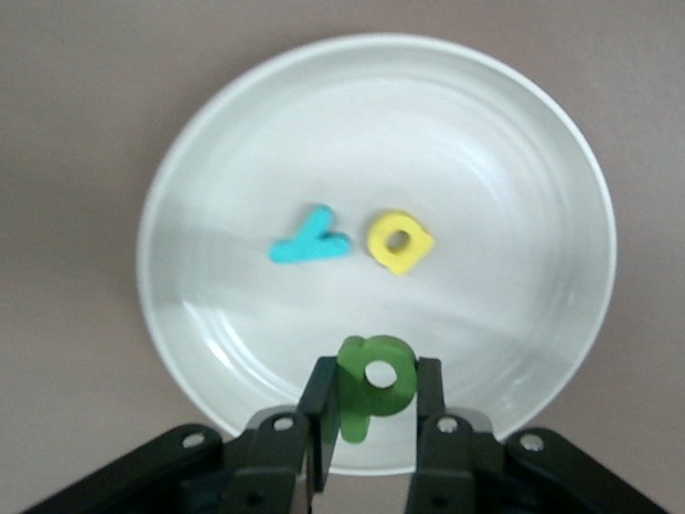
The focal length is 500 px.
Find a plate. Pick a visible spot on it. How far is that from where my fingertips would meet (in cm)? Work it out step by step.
Where the fingertips would meet: at (381, 389), depth ≈ 16.4 cm
Plate: at (363, 126), depth ≈ 20.8 cm
Ahead = object depth − fingertip depth = 20.8 − 16.4 = 4.4 cm
Right of the fingertips ≈ -1.0 cm
Down from the fingertips ≈ -9.4 cm
Distance = √(ahead² + right² + down²) = √(4.4² + (-1.0)² + (-9.4)²) = 10.4 cm
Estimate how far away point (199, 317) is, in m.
0.215
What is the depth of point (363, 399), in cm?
15.0
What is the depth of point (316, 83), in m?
0.195
